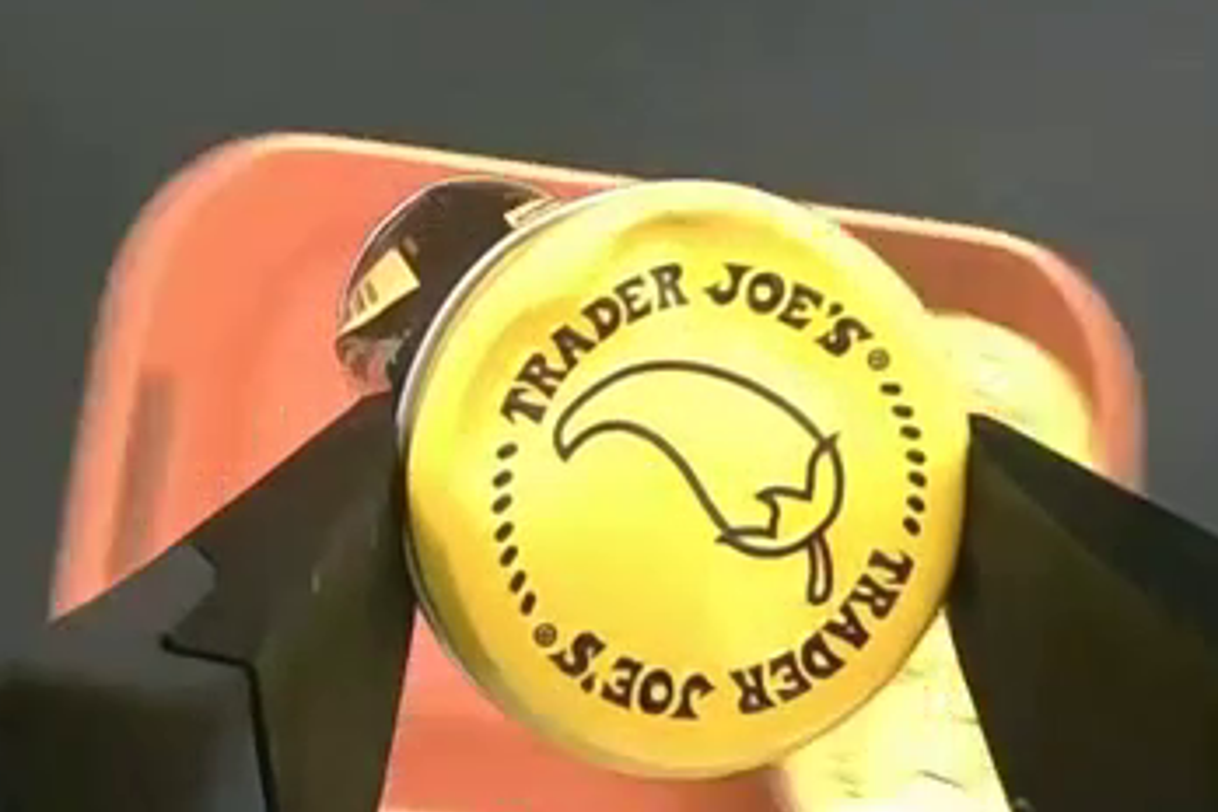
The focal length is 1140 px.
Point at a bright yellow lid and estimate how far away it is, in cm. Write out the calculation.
Position in the image: (684, 414)
Edges: (684, 183), (684, 775)
Apparent size = 775 - 183 = 592 px
Actual size: about 4.7 cm
Depth = focal length * actual size / apparent size = 1140 * 4.7 / 592 = 9.1 cm
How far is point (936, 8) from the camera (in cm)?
32.1
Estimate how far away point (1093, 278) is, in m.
0.317
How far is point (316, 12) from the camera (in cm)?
30.7
